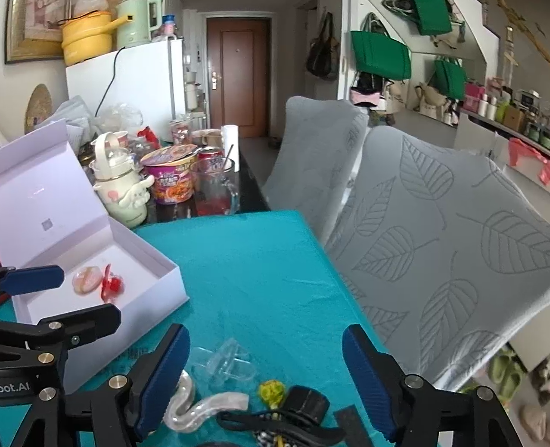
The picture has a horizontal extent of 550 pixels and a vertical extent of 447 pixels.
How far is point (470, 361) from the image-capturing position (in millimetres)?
264

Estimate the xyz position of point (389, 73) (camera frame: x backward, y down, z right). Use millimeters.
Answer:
(-1491, -1050, 776)

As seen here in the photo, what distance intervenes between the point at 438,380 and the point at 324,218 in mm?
531

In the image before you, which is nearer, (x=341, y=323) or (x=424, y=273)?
(x=341, y=323)

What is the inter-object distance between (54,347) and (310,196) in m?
0.75

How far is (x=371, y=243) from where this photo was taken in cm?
47.3

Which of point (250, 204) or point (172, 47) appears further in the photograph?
point (172, 47)

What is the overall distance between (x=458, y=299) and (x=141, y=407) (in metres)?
0.40

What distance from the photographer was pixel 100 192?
409 millimetres

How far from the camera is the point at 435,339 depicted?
0.32 meters

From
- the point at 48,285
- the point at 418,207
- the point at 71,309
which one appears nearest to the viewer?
the point at 48,285

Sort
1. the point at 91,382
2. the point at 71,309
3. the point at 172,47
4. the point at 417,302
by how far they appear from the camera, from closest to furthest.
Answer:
the point at 91,382, the point at 71,309, the point at 417,302, the point at 172,47

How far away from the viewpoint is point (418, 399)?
0.06 metres

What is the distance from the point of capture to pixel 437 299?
34.0 cm

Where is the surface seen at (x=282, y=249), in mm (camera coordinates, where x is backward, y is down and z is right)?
(-406, 41, 12)

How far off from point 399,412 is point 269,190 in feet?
3.17

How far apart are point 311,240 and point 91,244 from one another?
0.38 meters

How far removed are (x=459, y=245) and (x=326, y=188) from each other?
17.21 inches

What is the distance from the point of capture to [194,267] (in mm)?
378

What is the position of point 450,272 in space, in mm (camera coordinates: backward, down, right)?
(-333, 65, 267)

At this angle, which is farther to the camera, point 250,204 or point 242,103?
point 242,103

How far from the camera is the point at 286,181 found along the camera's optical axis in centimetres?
91.4

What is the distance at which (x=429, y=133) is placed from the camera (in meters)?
1.80
